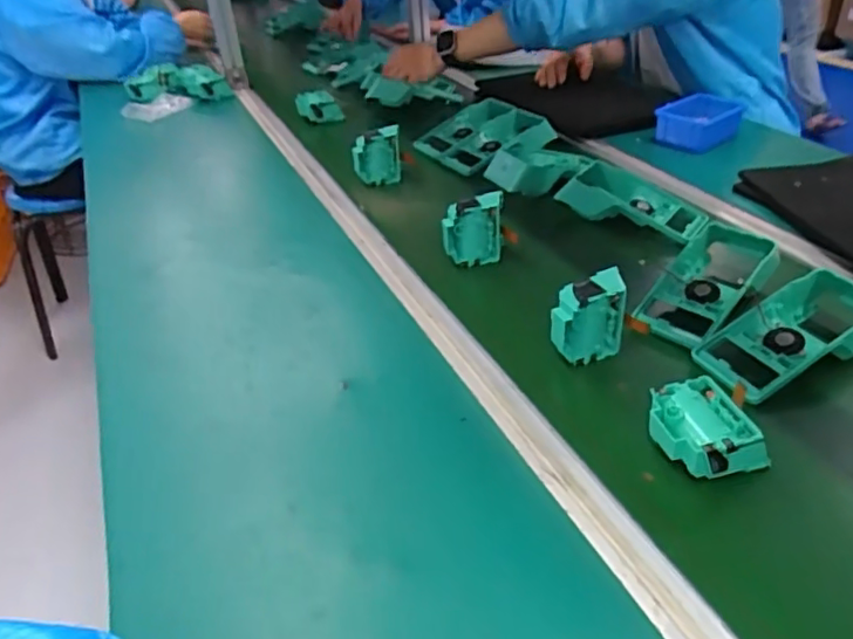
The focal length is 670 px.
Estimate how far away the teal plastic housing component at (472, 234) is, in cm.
78.5
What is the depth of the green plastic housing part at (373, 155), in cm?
98.2
